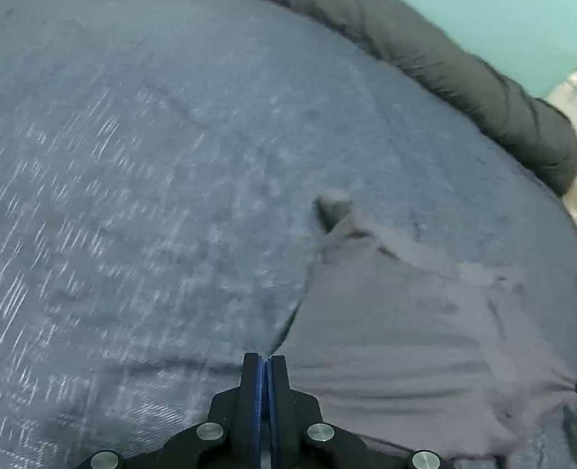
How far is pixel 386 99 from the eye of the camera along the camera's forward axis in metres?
0.59

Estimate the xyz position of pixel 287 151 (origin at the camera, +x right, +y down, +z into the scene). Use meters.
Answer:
(-0.001, -0.076, 0.307)

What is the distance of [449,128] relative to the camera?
70.4 centimetres

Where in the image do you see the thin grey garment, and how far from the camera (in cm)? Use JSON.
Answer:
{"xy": [405, 338], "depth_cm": 22.4}

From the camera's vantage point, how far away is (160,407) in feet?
0.46

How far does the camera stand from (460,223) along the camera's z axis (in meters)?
0.42

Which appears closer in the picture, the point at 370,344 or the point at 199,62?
the point at 370,344

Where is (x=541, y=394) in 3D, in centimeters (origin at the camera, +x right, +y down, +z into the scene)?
(31.1, 17.7, 29.1)

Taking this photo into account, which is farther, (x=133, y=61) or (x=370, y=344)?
(x=133, y=61)

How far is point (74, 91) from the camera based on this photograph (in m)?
0.23

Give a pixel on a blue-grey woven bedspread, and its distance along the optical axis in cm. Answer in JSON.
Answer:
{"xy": [51, 206], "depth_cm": 16.5}

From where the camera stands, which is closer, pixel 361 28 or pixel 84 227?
pixel 84 227

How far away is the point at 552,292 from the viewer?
0.51 m

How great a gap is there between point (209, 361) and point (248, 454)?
0.11m

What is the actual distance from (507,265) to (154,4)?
2.175ft

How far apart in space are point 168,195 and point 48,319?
11.0 cm

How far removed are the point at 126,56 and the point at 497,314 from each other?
47.8cm

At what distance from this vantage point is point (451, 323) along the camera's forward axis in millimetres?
260

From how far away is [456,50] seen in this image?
0.82 m
